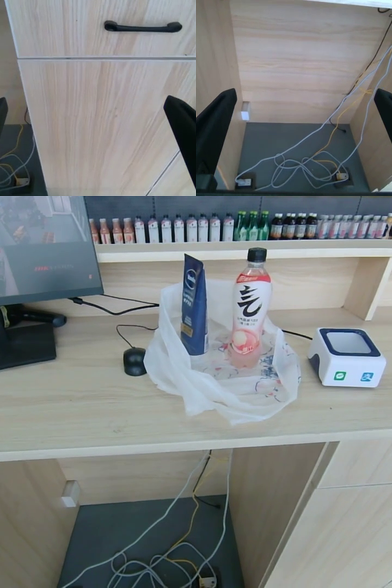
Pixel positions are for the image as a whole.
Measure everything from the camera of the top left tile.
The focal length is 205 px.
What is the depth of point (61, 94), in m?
0.499
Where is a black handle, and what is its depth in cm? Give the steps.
Position in the image: (142, 27)
Edges: (104, 26), (182, 27)
Apparent size = √((182 - 104)² + (27 - 26)²) = 78 px
True size ≈ 14.1 cm
Depth = focal length · true size / apparent size = 205 · 14.1 / 78 = 37.1 cm
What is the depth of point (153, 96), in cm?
50.4
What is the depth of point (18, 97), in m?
1.169
